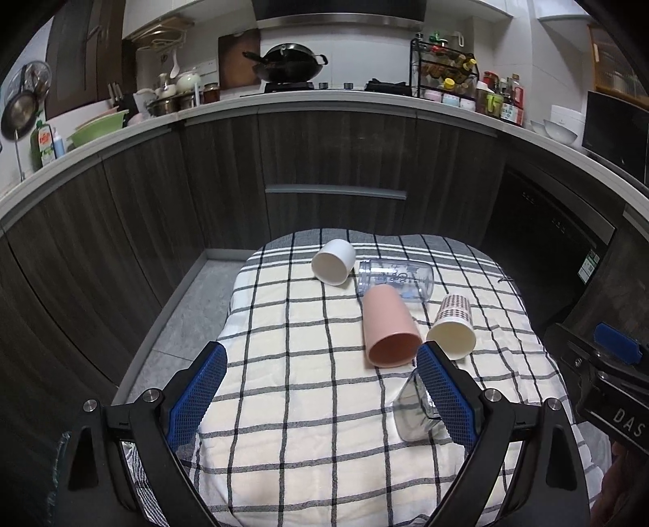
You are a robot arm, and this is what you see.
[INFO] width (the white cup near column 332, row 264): 85 mm
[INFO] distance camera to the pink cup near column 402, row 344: 322 mm
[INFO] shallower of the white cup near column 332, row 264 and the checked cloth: the checked cloth
